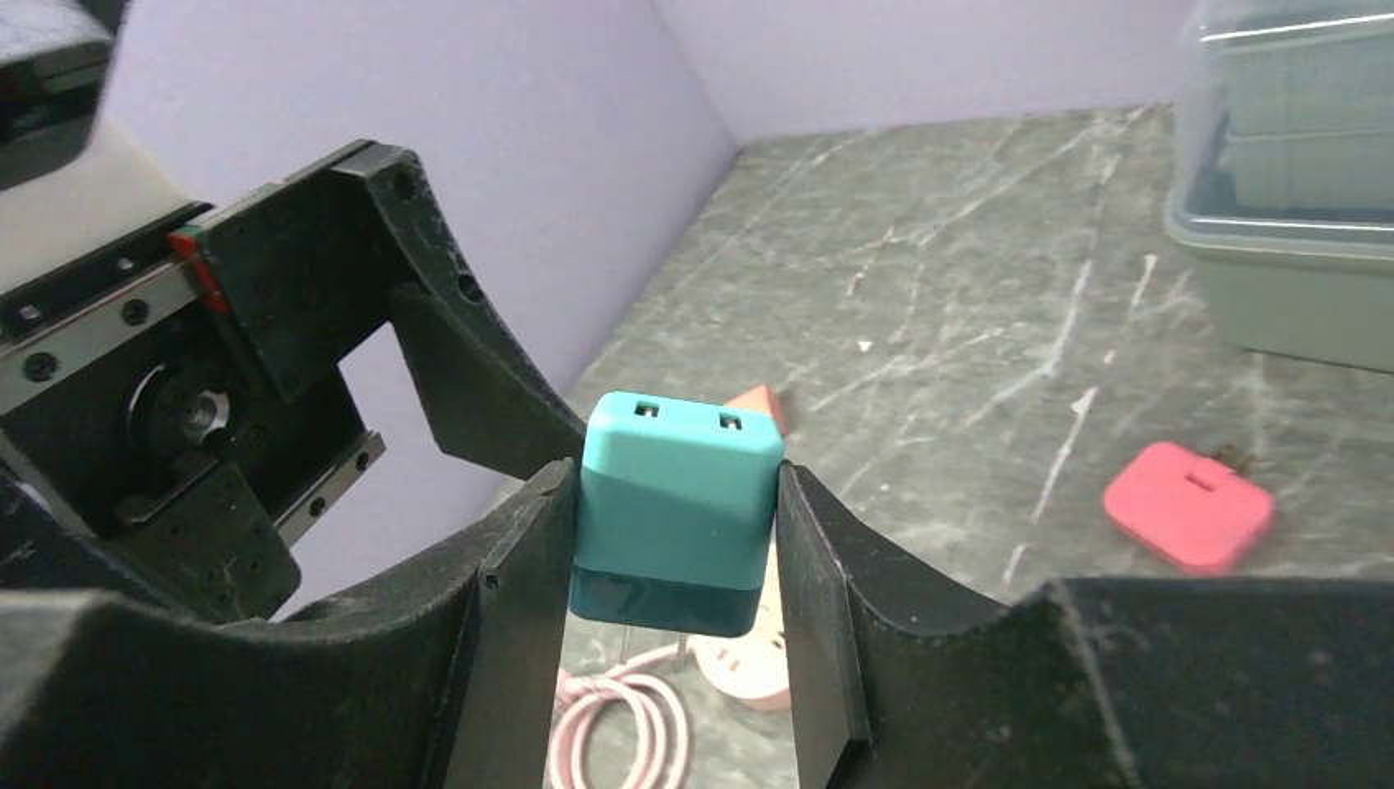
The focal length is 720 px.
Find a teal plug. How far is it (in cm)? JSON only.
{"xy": [679, 459], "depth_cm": 14.2}
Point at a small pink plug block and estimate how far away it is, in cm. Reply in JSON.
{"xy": [1182, 505], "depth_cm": 36.8}
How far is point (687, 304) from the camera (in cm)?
75.7
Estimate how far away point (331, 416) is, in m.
0.216
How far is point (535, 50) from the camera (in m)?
0.716
